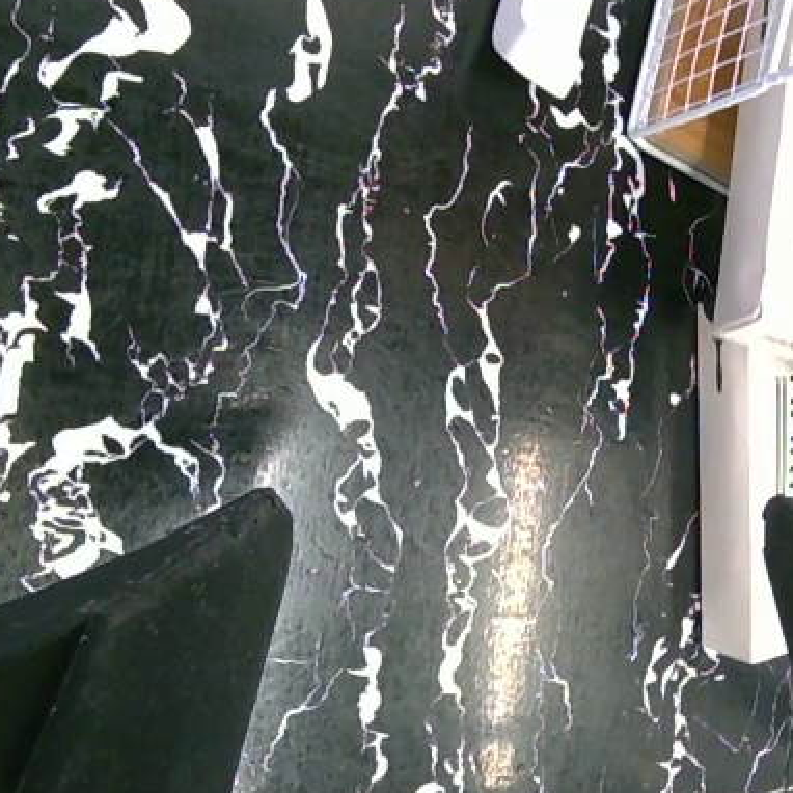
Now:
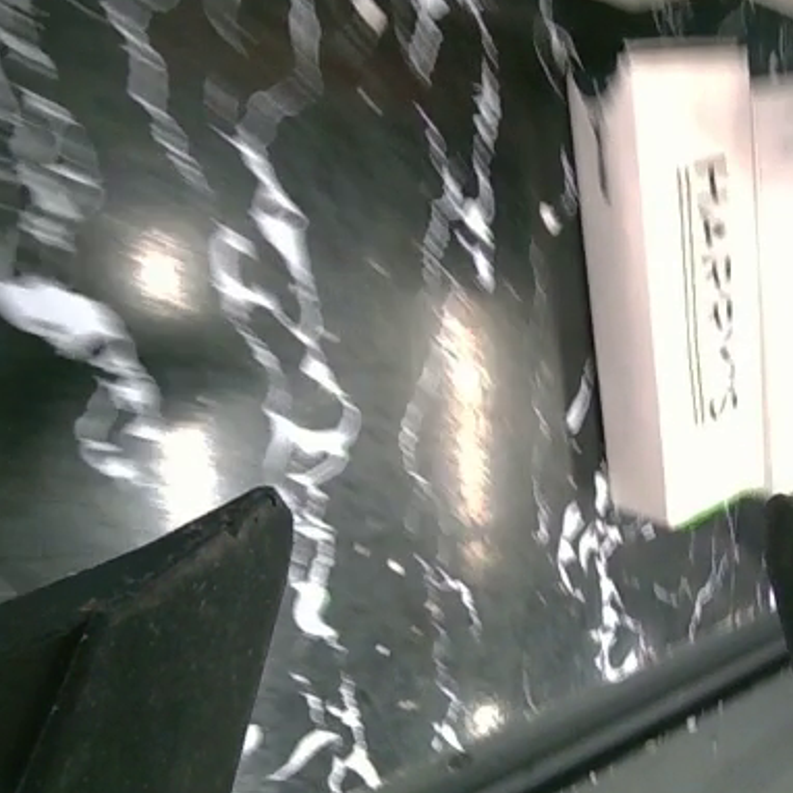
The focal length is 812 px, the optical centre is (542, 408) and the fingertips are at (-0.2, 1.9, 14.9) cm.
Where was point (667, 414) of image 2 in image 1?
[756, 571]
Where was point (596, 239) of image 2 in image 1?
[709, 419]
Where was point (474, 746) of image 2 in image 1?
out of view
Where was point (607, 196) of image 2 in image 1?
[720, 387]
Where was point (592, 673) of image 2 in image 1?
out of view
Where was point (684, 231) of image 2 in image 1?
[778, 424]
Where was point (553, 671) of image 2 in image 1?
[624, 788]
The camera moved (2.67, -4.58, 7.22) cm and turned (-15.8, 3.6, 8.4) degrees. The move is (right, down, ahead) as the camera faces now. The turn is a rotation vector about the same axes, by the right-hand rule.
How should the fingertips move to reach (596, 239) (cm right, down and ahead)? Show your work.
Match in image 1: (709, 419)
Lens distortion: small
With the camera's turn undone = (709, 419) rotated by (15.8, -3.6, -8.4) degrees = (645, 170)
Disparity in y = 170 − 239 = -69 px
Pixels from centre = 170 − 408 = -238 px
Depth = (focal length × move down − pixels from centre × move ahead) ÷ disparity = (812 × (-4.58) − (-238) × 7.22) ÷ (-69) = (-3718.96 − (-1718.36)) ÷ (-69) = -2000.6 ÷ (-69) = 29.0 cm
Right of the camera = (x − centre x) × depth ÷ focal length = (596 − 542) × 29.0 ÷ 812 = 1.9 cm
Down from the camera = (y − centre y) × depth ÷ focal length = (239 − 408) × 29.0 ÷ 812 = -6.0 cm
Offset = (right, down, depth) − fingertips = (1.9, -6.0, 29.0) − (-0.2, 1.9, 14.9) = (2.1, -7.9, 14.1) cm
Between the fingers? no
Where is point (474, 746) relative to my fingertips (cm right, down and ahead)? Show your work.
Match in image 1: out of view, so can't triangulate
Estimated depth ≈ 33.3 cm
Right of the camera = (x − centre x) × depth ÷ focal length = (474 − 542) × 33.3 ÷ 812 = -2.8 cm
Down from the camera = (y − centre y) × depth ÷ focal length = (746 − 408) × 33.3 ÷ 812 = 13.9 cm
Offset = (right, down, depth) − fingertips = (-2.8, 13.9, 33.3) − (-0.2, 1.9, 14.9) = (-2.6, 12.0, 18.4) cm
Between the fingers? no
